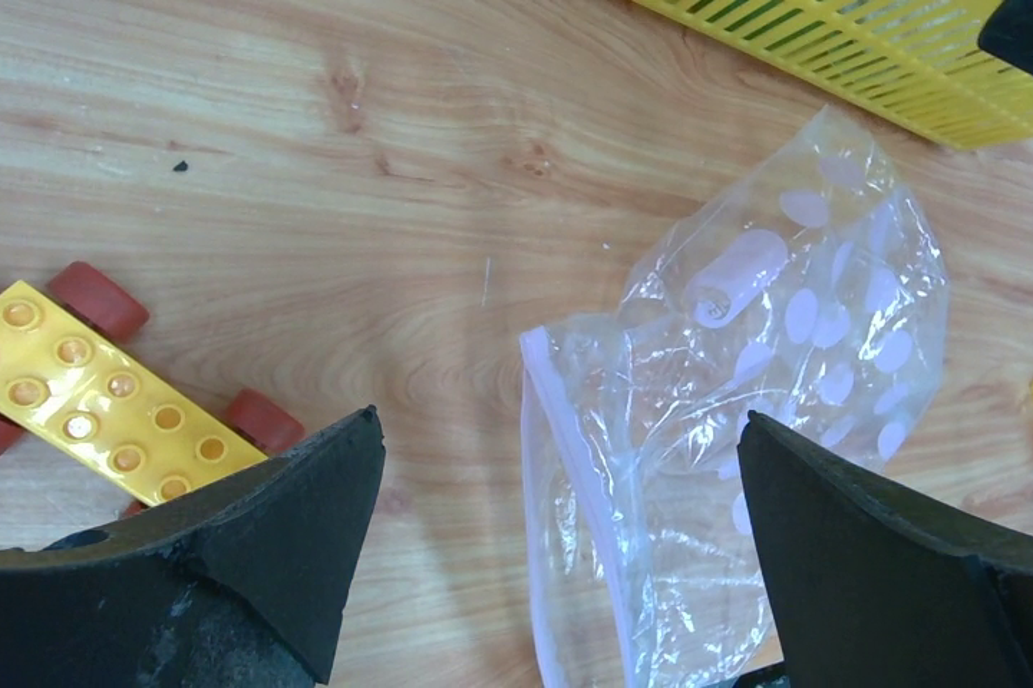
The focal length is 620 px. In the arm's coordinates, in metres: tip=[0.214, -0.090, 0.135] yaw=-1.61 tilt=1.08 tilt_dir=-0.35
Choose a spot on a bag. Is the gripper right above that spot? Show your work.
Bag: at (781, 316)
Spot straight below the gripper: (407, 416)
Offset right in the picture ~ 0.149 m
Offset up in the picture ~ 0.048 m
Picture right, in the arm's axes = (cos(yaw), sin(yaw)) = (cos(-1.61), sin(-1.61)) = (-0.039, -0.999)
Picture up, in the arm's axes = (-sin(yaw), cos(yaw)) = (0.999, -0.039)
Move = offset right * picture right + offset up * picture up = 0.149 * (-0.039, -0.999) + 0.048 * (0.999, -0.039) = (0.042, -0.151) m
Goal = tip + move = (0.214, -0.090) + (0.042, -0.151) = (0.256, -0.241) m
Length of the move = sqrt(0.042**2 + (-0.151)**2) = 0.157 m
Lined up (within 0.02 m)? 0.157 >= 0.02, so no
